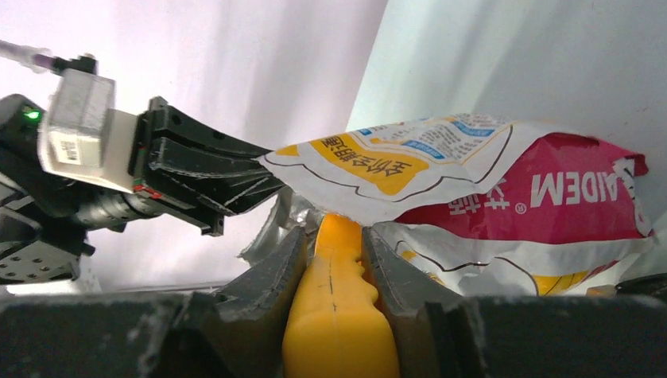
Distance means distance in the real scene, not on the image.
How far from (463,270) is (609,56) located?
0.920 ft

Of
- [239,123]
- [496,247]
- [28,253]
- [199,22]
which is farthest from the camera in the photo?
[239,123]

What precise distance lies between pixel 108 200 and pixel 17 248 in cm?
8.1

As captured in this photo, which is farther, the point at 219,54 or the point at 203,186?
the point at 219,54

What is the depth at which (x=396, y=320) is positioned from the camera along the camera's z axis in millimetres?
64

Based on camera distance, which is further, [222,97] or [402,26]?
[222,97]

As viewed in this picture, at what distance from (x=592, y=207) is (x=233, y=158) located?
0.845 feet

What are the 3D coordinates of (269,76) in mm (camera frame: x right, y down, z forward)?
(-127, -222, 678)

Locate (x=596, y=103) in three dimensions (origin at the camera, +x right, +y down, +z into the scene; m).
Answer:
(0.253, -0.082, 0.323)

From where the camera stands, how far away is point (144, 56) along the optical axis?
0.577 m

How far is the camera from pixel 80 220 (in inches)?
11.27

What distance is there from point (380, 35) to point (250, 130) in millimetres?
323

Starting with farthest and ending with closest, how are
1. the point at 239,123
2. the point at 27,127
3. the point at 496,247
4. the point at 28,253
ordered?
the point at 239,123, the point at 28,253, the point at 27,127, the point at 496,247

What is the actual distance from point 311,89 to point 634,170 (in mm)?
570

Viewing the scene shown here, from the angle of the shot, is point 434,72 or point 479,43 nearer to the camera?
point 479,43

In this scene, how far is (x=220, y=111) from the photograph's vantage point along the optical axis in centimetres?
67.7

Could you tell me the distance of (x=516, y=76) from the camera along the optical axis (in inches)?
15.71

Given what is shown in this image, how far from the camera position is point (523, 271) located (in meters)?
0.211

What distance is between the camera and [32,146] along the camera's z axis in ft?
0.753

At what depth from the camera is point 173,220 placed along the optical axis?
76.6 centimetres

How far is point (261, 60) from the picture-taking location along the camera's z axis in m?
0.656

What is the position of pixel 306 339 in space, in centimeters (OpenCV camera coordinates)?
(-0.5, 2.9, 6.5)

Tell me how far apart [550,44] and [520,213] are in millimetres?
263
